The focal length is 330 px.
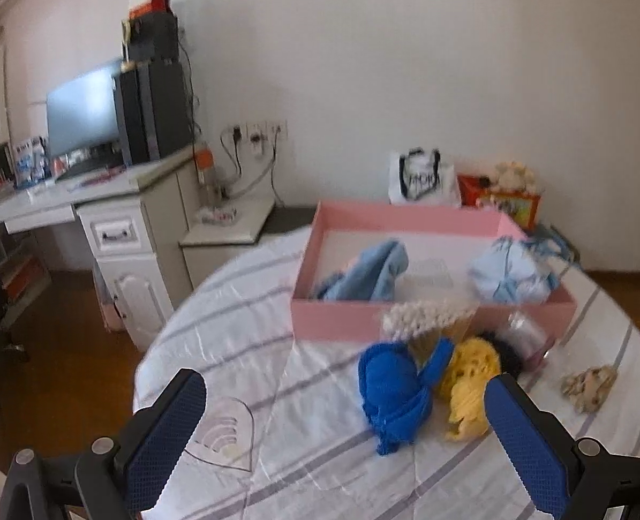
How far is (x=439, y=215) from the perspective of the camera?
471mm

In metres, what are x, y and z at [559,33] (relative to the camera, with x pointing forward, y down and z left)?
(1.002, -1.126, -1.107)

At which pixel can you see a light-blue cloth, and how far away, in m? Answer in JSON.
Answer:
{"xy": [374, 269], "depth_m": 0.336}

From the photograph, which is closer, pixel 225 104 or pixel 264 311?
pixel 264 311

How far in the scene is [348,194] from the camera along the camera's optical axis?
152.1 centimetres

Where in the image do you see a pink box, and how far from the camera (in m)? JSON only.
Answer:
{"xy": [343, 320], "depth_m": 0.288}

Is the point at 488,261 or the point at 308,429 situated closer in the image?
the point at 308,429

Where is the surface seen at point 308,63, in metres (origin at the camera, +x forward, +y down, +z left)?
(1.238, -0.834, 0.064)

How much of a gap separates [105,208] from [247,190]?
2.271 feet

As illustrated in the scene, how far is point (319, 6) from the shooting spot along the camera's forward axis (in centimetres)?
110.6

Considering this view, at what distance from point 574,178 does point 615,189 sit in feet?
1.180

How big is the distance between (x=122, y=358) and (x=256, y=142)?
1150 mm

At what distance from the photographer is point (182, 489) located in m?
0.191

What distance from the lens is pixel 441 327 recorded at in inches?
10.03

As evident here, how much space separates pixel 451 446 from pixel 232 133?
1479 mm

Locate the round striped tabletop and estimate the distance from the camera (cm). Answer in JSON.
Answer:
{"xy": [321, 483], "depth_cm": 19.2}

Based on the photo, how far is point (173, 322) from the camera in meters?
0.330

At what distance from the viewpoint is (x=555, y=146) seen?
4.267 feet

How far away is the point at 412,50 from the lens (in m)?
1.175

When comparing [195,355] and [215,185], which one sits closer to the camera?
[195,355]
